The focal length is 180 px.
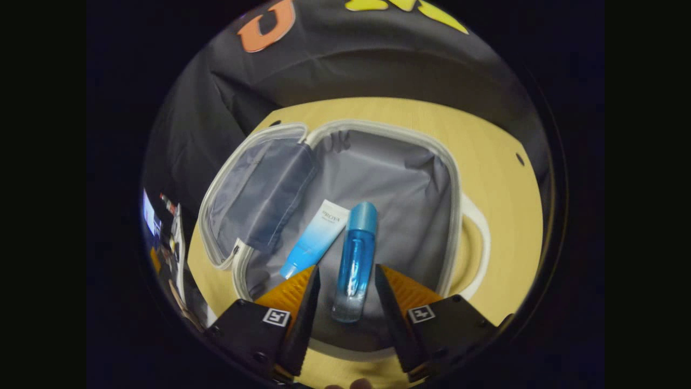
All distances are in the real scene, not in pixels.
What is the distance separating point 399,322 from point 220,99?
0.79 m

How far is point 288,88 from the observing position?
0.44m

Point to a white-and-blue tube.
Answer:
(316, 240)

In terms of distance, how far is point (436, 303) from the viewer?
70 millimetres

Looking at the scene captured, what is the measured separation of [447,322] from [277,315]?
79 millimetres

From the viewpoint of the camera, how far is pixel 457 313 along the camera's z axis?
58 millimetres

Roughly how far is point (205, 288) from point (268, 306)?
1.186ft

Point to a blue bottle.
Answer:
[353, 259]

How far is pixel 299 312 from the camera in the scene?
0.08 meters

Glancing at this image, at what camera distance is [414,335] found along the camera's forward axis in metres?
0.05

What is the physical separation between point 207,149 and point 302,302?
0.88 metres

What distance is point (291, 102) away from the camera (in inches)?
19.58

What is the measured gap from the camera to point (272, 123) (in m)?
0.47

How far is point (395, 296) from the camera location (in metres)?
0.09

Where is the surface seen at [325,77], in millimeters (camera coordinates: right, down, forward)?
(-60, -495, 423)

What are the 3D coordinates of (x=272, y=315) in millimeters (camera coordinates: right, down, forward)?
(-34, 56, 65)
